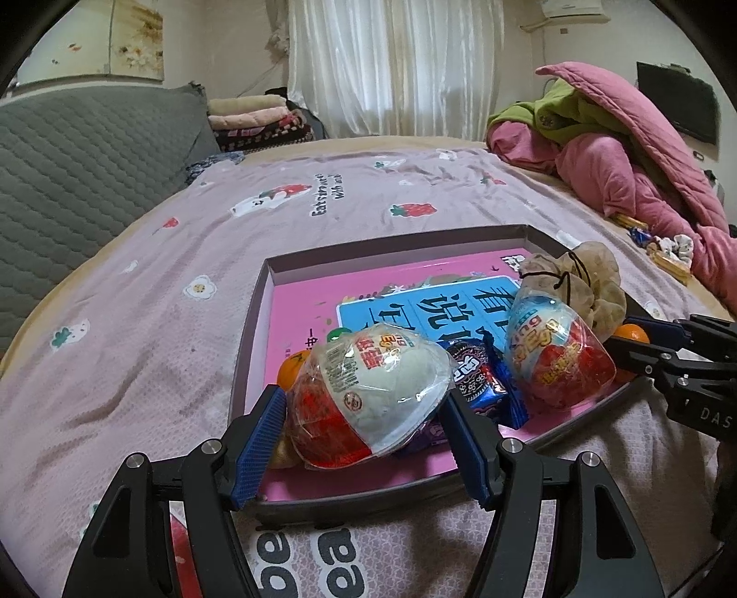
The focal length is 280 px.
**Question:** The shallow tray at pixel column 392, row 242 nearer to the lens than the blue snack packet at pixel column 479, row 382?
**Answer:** no

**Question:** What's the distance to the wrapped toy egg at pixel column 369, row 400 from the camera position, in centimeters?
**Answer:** 9.1cm

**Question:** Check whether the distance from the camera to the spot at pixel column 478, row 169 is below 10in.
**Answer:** no

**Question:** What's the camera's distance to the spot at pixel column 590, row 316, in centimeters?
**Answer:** 14.4cm

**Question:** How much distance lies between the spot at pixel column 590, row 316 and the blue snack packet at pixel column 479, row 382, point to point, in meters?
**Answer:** 0.100m

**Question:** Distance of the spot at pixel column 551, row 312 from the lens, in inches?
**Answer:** 5.1in

